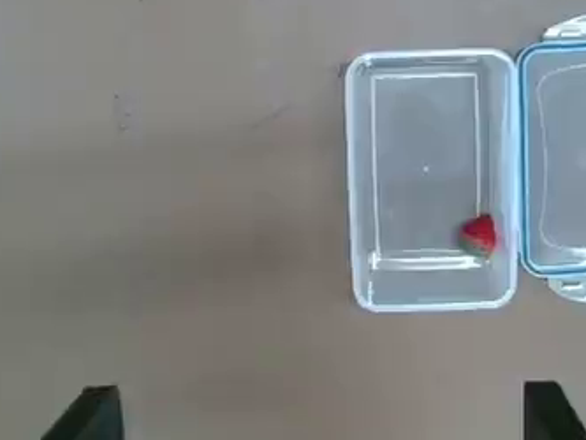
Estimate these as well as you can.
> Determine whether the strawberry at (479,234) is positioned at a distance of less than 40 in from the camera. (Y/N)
Y.
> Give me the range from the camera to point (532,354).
Around 24.0 in.
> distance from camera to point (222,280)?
Around 24.6 in.
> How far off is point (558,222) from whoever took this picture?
Around 22.6 in.
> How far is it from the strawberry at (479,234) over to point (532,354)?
Around 5.0 in.
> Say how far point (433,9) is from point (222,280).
Around 11.8 in.
